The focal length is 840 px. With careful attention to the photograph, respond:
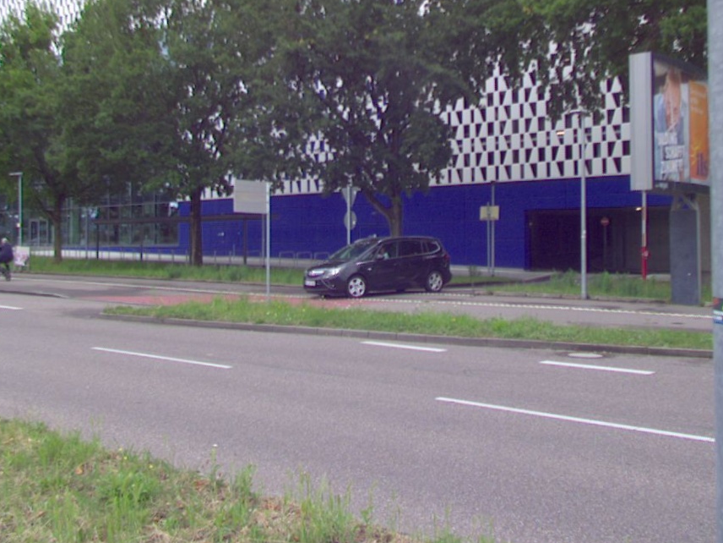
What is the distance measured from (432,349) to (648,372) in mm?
3370

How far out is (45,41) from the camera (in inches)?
1755

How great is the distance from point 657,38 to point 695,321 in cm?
1358

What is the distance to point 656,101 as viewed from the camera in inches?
699

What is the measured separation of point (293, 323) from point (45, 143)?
3210 centimetres

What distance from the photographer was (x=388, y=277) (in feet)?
76.8

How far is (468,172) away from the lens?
44868 mm

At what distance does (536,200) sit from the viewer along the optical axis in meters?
42.7

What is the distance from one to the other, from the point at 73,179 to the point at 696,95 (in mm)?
32895

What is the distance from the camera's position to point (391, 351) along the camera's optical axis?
1246cm

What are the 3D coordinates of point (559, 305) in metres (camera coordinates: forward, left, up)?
(20.11, -4.65, -0.76)

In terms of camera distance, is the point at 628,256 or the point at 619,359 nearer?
the point at 619,359

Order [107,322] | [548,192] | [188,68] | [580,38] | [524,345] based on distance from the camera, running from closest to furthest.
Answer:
1. [524,345]
2. [107,322]
3. [580,38]
4. [188,68]
5. [548,192]

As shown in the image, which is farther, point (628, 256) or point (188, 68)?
point (628, 256)

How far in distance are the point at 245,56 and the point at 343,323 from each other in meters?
19.4

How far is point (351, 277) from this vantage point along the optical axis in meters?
22.9

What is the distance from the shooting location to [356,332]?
14109 millimetres

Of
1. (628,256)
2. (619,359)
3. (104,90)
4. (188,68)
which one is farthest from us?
(628,256)

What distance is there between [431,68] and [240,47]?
9546 millimetres

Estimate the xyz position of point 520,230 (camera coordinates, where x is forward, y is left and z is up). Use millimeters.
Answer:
(43330, -8133, 2062)

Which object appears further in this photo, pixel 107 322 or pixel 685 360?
pixel 107 322

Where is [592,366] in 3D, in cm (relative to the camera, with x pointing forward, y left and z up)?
(1094, -294, -117)

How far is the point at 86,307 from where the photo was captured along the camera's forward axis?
22.6 meters
